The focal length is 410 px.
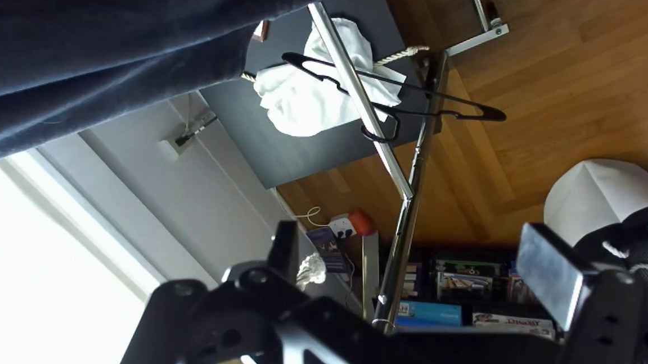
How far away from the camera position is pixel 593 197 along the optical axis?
4.179ft

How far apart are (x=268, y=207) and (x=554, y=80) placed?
1165mm

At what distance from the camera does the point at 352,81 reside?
53.1cm

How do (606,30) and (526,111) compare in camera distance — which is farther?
(526,111)

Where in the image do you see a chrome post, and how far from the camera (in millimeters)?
(397, 256), 513 millimeters

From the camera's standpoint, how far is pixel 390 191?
1704mm

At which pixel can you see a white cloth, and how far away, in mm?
[310,101], 913 mm

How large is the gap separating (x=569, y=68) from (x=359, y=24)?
0.76 m

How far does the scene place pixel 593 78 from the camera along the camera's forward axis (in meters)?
1.26

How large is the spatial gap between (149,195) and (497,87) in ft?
3.83

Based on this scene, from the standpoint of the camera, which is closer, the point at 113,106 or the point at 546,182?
the point at 113,106

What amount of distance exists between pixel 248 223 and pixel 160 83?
1.23 metres

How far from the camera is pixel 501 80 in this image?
4.380 ft

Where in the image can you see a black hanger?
(462, 107)

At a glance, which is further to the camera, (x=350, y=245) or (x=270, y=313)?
(x=350, y=245)

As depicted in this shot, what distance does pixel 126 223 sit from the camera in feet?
3.92

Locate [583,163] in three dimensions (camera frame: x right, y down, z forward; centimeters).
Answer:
(88.6, -6.2, 139.8)

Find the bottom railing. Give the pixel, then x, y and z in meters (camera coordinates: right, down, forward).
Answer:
(355,82), at (0.041, -0.128, 0.532)

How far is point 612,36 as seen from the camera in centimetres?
118.6

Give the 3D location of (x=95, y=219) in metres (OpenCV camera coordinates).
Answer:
(-0.588, 0.098, 1.069)

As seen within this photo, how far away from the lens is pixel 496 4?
3.995 feet
